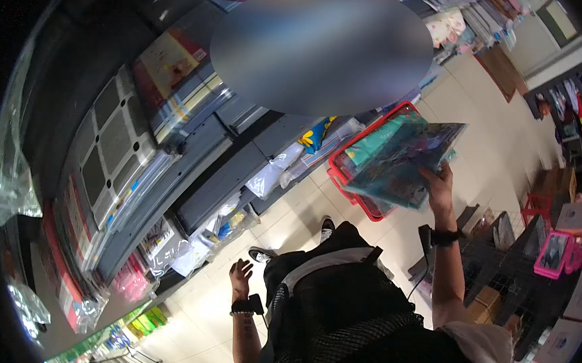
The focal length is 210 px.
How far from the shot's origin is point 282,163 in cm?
93.1

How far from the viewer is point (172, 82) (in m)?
0.297

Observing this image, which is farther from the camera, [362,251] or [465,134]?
[465,134]

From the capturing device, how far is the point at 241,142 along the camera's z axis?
0.656 metres

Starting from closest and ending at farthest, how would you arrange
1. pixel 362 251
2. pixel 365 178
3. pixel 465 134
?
pixel 362 251 → pixel 365 178 → pixel 465 134

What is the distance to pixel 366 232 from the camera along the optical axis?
133.7 centimetres

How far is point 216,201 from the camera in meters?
0.695

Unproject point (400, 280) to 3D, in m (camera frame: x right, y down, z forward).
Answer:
(0.742, 0.685, 1.157)

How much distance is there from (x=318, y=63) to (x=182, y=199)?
0.615 m

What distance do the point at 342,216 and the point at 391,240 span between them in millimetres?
443

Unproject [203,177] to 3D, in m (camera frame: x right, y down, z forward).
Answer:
(-0.303, -0.013, 0.669)

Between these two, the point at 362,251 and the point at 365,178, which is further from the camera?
the point at 365,178

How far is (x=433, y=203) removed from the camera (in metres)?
0.390

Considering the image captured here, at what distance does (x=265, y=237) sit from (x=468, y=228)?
154.0 centimetres

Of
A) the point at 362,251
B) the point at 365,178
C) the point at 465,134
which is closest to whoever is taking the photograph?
the point at 362,251

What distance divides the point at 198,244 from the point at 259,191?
469 millimetres

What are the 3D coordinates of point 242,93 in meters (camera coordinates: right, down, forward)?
(-0.091, -0.162, 0.350)

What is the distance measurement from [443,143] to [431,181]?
15.3 centimetres

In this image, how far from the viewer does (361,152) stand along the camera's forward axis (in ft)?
2.405

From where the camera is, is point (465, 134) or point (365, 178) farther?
point (465, 134)

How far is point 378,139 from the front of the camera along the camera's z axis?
0.729 metres

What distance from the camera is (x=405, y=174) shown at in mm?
472

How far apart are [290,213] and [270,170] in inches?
24.69
